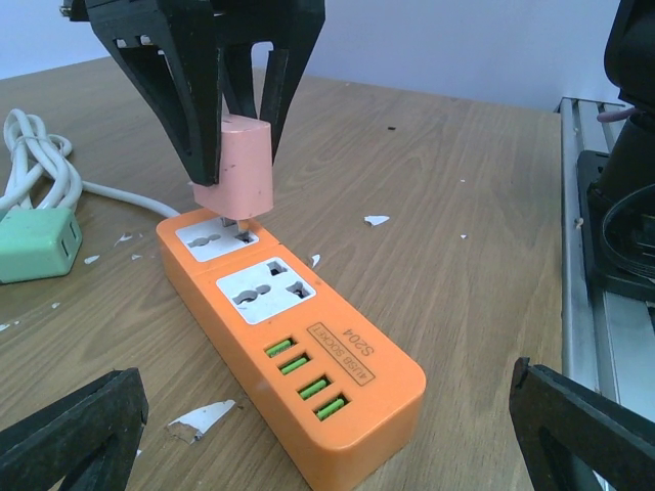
As viewed by the camera, the gripper fingers sit, relative to the teal adapter at pixel (x=39, y=239), on the right.
The orange power strip at pixel (x=335, y=389) lies, in relation to the teal adapter at pixel (x=39, y=239), on the right side of it in the image.
the depth move for the teal adapter at pixel (x=39, y=239) to reach the orange power strip at pixel (x=335, y=389), relative to the camera, is closer
In image terms, the vertical direction the teal adapter at pixel (x=39, y=239) must move to reach the orange power strip at pixel (x=335, y=389) is down.
